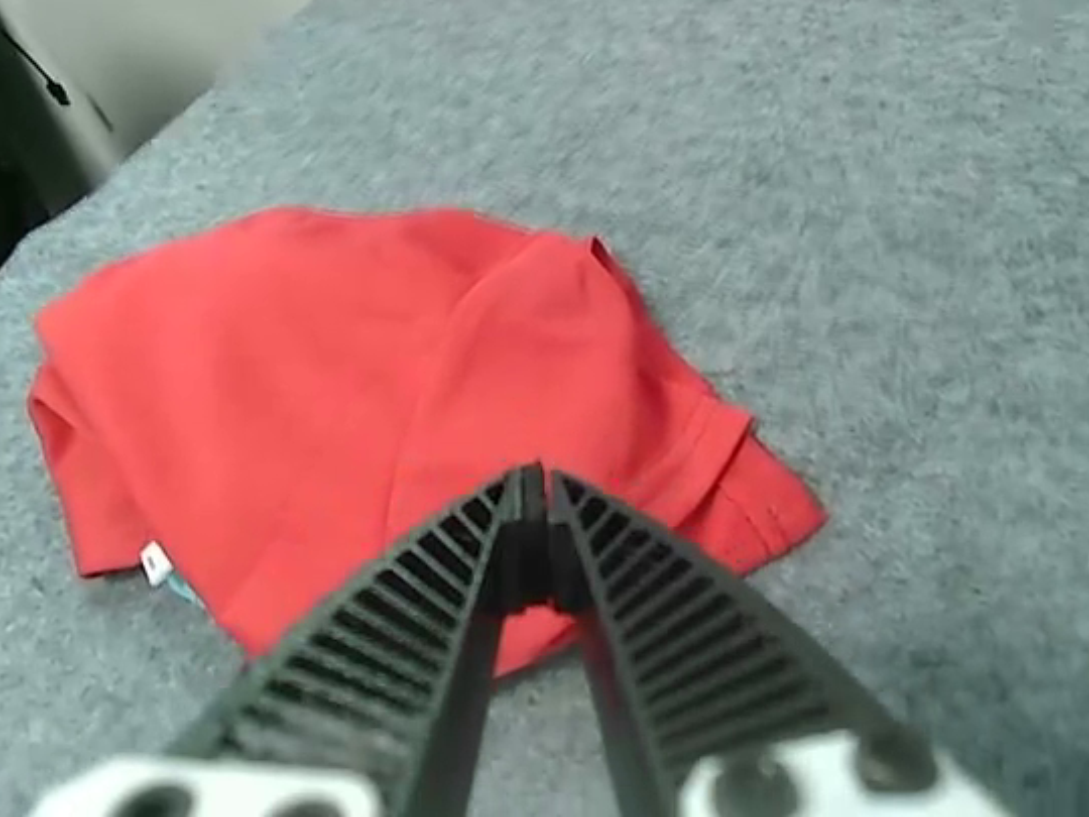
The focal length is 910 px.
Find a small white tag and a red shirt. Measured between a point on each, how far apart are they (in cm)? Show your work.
Small white tag: pixel (156, 565), depth ~ 26.5 cm
Red shirt: pixel (283, 384), depth ~ 26.2 cm
Offset across the image ~ 6.5 cm
Depth offset = 26.5 - 26.2 = 0.3 cm
Distance = sqrt(offset across the image**2 + depth offset**2) = sqrt(6.5**2 + 0.3**2) = 6.5 cm
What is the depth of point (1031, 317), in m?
0.280
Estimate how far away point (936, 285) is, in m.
0.296
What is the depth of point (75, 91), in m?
0.920
